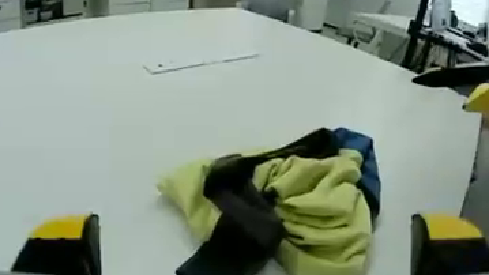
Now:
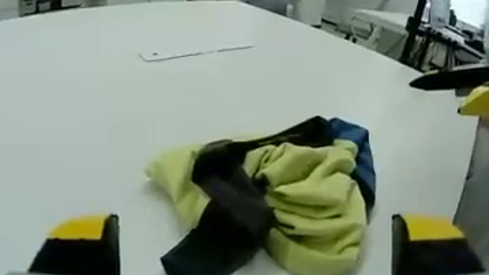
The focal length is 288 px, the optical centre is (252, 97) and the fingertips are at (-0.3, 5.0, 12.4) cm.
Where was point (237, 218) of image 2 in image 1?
[248, 231]
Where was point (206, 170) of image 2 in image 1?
[217, 185]
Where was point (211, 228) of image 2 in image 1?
[223, 240]
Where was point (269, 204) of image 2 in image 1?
[278, 216]
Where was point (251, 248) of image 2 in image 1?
[262, 259]
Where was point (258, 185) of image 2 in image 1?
[267, 198]
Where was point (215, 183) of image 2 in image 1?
[227, 197]
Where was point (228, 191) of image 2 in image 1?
[239, 205]
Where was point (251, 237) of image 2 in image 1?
[261, 248]
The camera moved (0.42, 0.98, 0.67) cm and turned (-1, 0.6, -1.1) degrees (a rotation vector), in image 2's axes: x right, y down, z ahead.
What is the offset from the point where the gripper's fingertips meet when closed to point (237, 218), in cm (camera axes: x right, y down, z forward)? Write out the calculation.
Same point in image 1: (248, 231)
Lens distortion: too large to triangulate
Depth ~ 19.6 cm
Right of the camera ~ -1.1 cm
Down from the camera ~ 8.8 cm
From the fingertips = (right, down, depth) - fingertips = (-1.1, 8.8, 19.6) - (-0.3, 5.0, 12.4) = (-0.8, 3.8, 7.2) cm
Between the fingers? no
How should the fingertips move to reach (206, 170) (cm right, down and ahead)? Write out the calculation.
Same point in image 1: (217, 185)
Lens distortion: small
Corrected for the turn = (217, 185) rotated by (1, -0.6, 1.1) degrees = (212, 179)
Disparity in y = 179 - 170 = 9 px, too small to triangulate
Depth ~ 23.5 cm
Right of the camera ~ -3.9 cm
Down from the camera ~ 6.2 cm
From the fingertips = (right, down, depth) - fingertips = (-3.9, 6.2, 23.5) - (-0.3, 5.0, 12.4) = (-3.6, 1.2, 11.1) cm
Between the fingers? no
